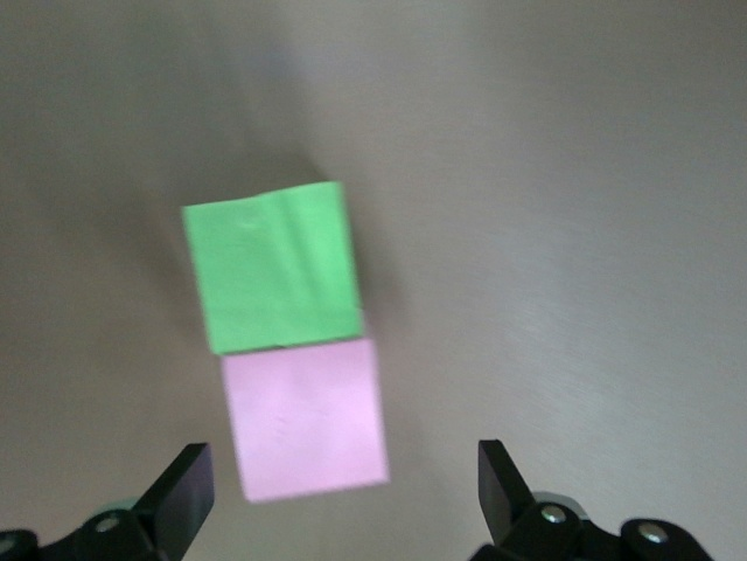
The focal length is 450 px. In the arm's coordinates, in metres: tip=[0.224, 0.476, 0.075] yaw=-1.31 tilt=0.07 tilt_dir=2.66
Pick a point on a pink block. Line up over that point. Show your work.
Pink block: at (305, 408)
Spot straight below the gripper: (352, 418)
Error right in the image ≈ -0.019 m
Error up in the image ≈ 0.005 m
Image right, in the arm's axes = (cos(yaw), sin(yaw)) = (cos(-1.31), sin(-1.31)) = (0.258, -0.966)
Image up, in the arm's axes = (-sin(yaw), cos(yaw)) = (0.966, 0.258)
Move = error right × image right + error up × image up = -0.019 × (0.258, -0.966) + 0.005 × (0.966, 0.258) = (0.000, 0.020) m
Goal = tip + move = (0.224, 0.476) + (0.000, 0.020) = (0.224, 0.496) m
Length of the move = √(0.000² + 0.020²) = 0.02000 m
Lined up before the move (within 0.02 m)? 0.02000 ≥ 0.02, so no
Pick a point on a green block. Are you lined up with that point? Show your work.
Green block: at (271, 251)
Spot straight below the gripper: (352, 418)
Error right in the image ≈ -0.029 m
Error up in the image ≈ 0.070 m
Image right, in the arm's axes = (cos(yaw), sin(yaw)) = (cos(-1.31), sin(-1.31)) = (0.258, -0.966)
Image up, in the arm's axes = (-sin(yaw), cos(yaw)) = (0.966, 0.258)
Move = error right × image right + error up × image up = -0.029 × (0.258, -0.966) + 0.070 × (0.966, 0.258) = (0.060, 0.046) m
Goal = tip + move = (0.224, 0.476) + (0.060, 0.046) = (0.284, 0.522) m
Length of the move = √(0.060² + 0.046²) = 0.076 m
Lined up (within 0.02 m)? 0.076 ≥ 0.02, so no
